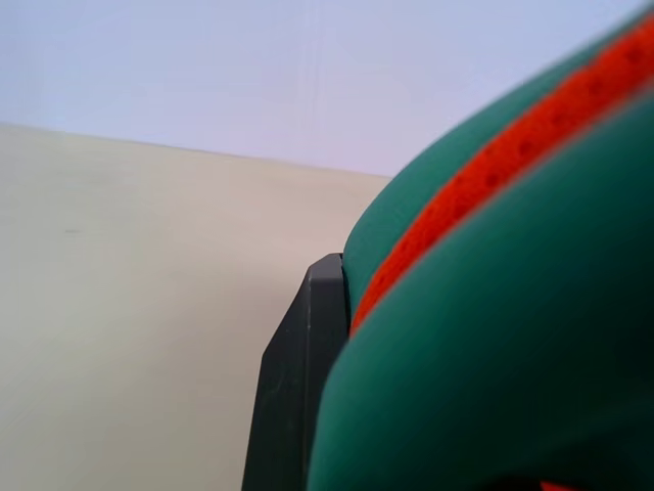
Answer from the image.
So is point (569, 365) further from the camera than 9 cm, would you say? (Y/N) N.
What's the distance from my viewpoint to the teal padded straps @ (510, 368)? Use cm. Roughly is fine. 6
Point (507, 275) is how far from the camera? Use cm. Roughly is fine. 7
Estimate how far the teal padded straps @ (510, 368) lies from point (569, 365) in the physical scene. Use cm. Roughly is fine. 1
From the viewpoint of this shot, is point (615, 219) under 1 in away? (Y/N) N.
